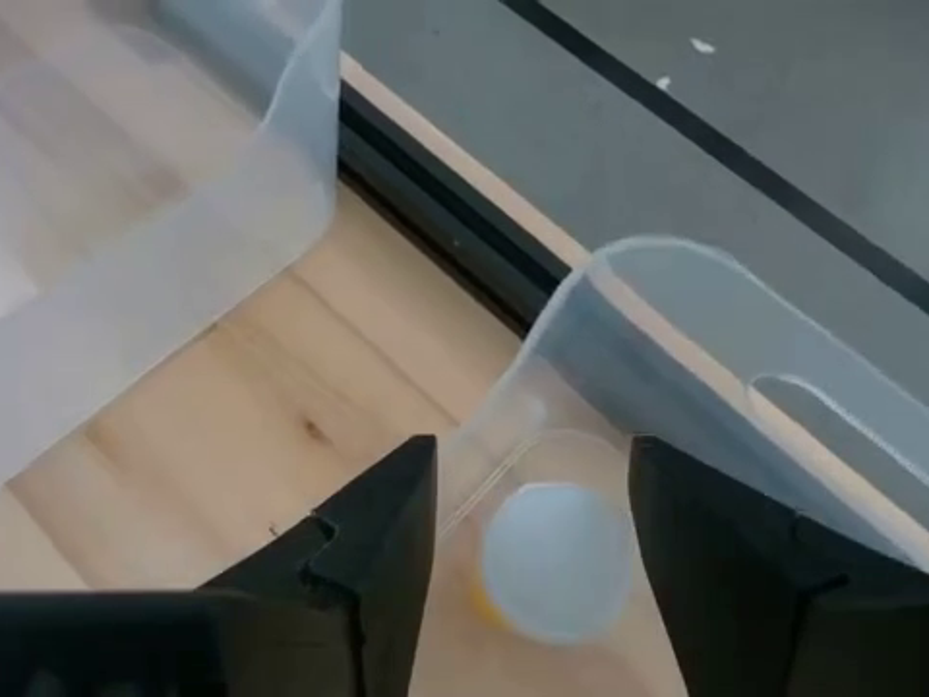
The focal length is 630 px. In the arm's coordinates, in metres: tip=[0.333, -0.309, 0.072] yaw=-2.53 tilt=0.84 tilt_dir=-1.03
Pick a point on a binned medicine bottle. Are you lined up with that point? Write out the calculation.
Binned medicine bottle: at (556, 562)
Spot straight below the gripper: (514, 516)
Error right in the picture: about 0.010 m
Error up in the picture: about -0.010 m
Picture right, in the arm's axes = (cos(yaw), sin(yaw)) = (cos(-2.53), sin(-2.53)) = (-0.819, -0.574)
Picture up, in the arm's axes = (-sin(yaw), cos(yaw)) = (0.574, -0.819)
Move = error right * picture right + error up * picture up = 0.010 * (-0.819, -0.574) + (-0.010) * (0.574, -0.819) = (-0.014, 0.002) m
Target = tip + move = (0.333, -0.309) + (-0.014, 0.002) = (0.319, -0.307) m
Distance to move = sqrt((-0.014)^2 + 0.002^2) = 0.014 m
Lined up (within 0.02 m)? 0.014 < 0.02, so yes
